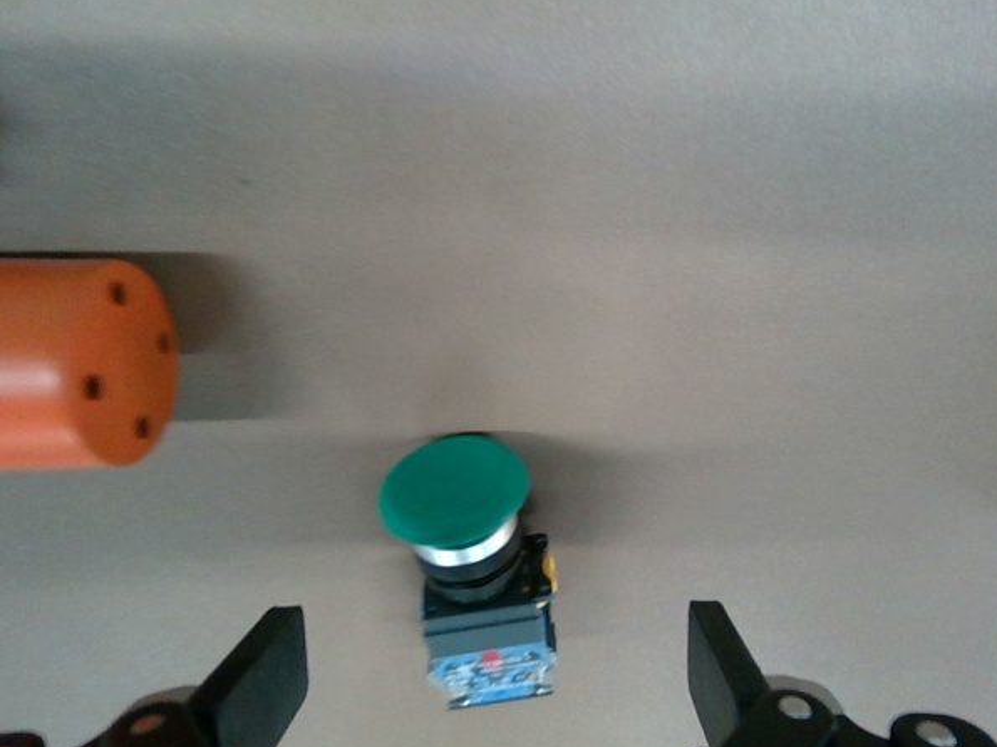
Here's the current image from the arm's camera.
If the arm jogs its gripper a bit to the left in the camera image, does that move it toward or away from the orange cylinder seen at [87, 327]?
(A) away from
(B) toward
B
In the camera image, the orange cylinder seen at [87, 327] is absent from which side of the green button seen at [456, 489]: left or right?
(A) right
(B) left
A
